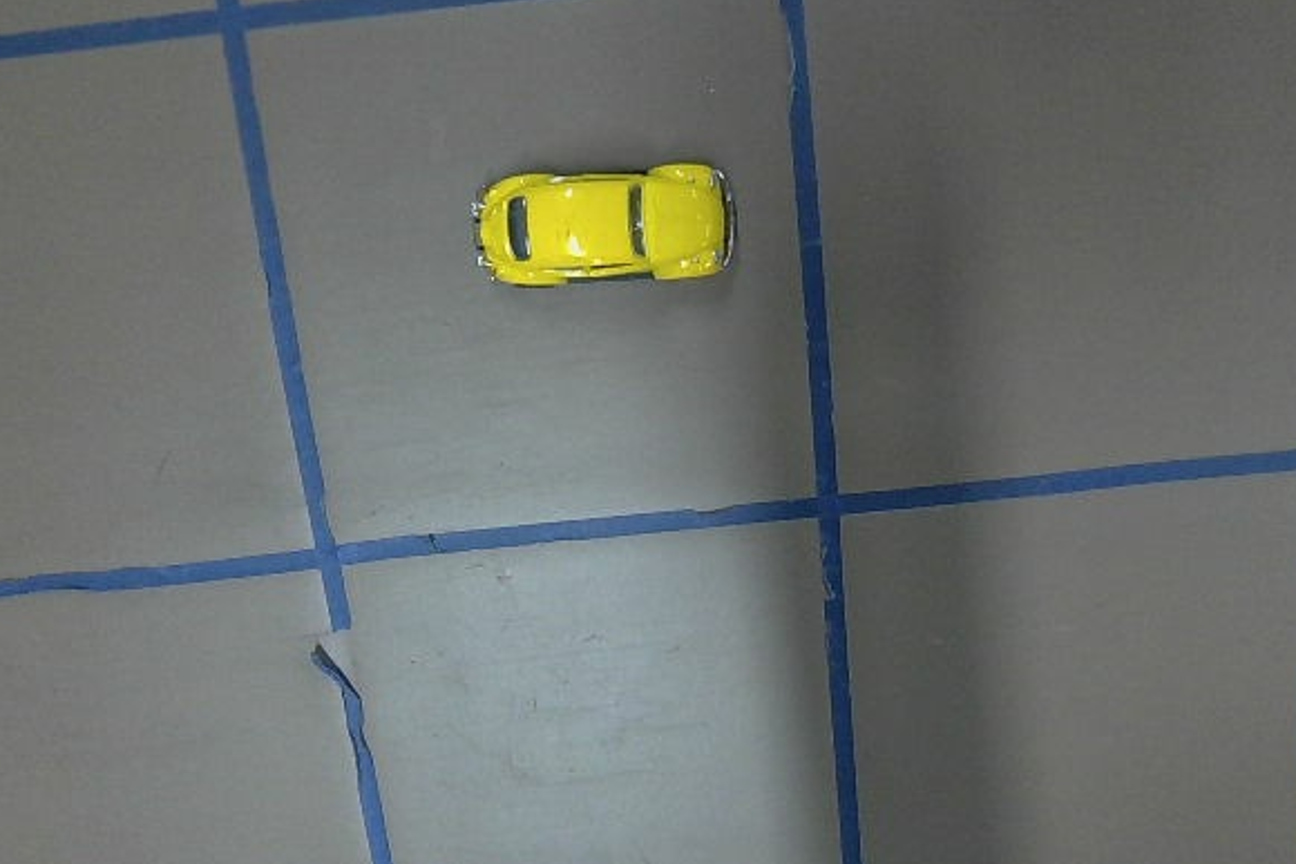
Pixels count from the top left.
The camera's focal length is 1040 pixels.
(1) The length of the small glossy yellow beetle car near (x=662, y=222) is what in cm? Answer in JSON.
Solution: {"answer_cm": 11.2}
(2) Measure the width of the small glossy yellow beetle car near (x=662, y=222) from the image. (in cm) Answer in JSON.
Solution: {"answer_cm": 4.2}
